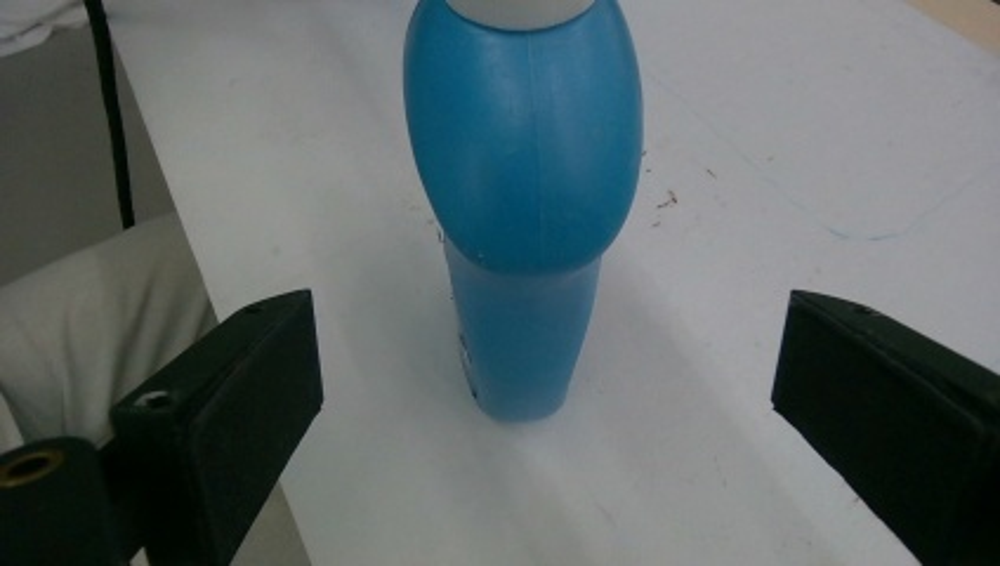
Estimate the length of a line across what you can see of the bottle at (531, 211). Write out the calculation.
Real span ≈ 4.1 cm
Opposite edges: (435, 211), (628, 211)
Span in pixels = 628 - 435 = 193 px
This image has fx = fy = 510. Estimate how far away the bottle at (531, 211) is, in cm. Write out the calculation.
Distance from the camera = focal length * real span / span in pixels = 510 * 4.1 / 193 = 10.8 cm
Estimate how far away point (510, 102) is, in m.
0.10
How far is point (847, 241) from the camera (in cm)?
27.4
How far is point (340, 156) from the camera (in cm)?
31.1
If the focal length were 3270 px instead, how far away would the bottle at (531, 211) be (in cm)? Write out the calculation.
Distance from the camera = focal length * real span / span in pixels = 3270 * 4.1 / 193 = 69.5 cm
